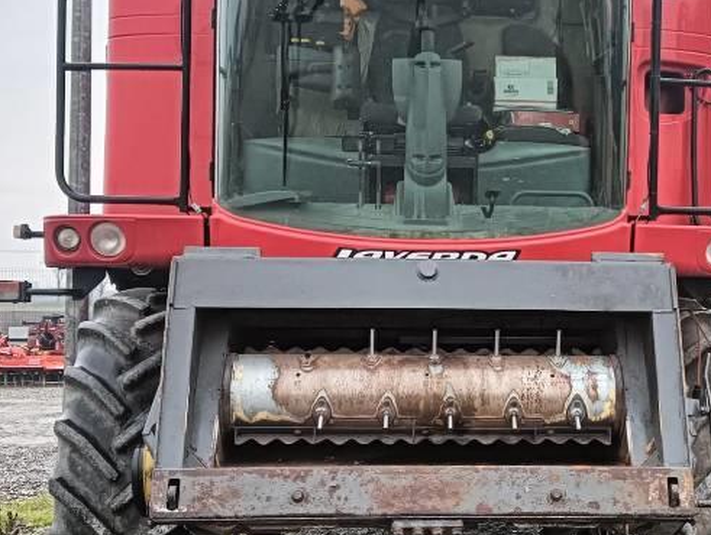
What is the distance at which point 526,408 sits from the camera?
317 centimetres

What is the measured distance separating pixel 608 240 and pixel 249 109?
1301 millimetres

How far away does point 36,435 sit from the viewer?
10771mm

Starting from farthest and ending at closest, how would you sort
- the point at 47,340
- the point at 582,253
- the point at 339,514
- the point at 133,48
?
the point at 47,340 > the point at 133,48 > the point at 582,253 > the point at 339,514

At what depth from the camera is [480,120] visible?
387 cm

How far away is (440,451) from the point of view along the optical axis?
132 inches

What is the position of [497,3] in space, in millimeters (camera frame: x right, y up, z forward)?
(503, 938, 3903)

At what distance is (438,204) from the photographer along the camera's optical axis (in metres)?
3.76

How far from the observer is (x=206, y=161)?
3881mm

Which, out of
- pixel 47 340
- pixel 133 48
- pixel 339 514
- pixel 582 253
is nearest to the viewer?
pixel 339 514

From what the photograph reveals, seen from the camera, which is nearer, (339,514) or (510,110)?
(339,514)

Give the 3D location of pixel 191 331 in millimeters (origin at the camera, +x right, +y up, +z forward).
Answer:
(-454, -179, 3210)

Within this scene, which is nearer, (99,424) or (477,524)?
(477,524)

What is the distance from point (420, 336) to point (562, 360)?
18.5 inches

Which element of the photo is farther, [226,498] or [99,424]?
[99,424]

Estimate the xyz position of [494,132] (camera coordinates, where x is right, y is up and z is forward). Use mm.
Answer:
(486, 474, 3866)

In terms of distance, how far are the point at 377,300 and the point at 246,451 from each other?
0.62 metres

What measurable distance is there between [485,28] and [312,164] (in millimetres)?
785

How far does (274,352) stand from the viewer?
336 cm

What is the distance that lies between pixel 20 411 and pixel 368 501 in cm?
1110

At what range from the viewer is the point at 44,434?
430 inches

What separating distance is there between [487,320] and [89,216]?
1.29 m

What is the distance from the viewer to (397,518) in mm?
2924
